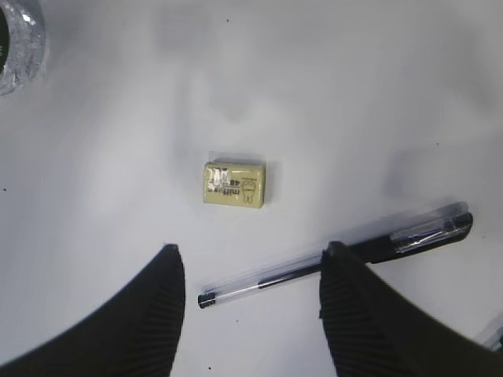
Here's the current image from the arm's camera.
Compared with the fingertips, the eraser seen at (236, 182) sits off to the side by 0.5 centimetres left.
The axial distance from the jaws to the eraser seen at (236, 182) is 8.7 centimetres.
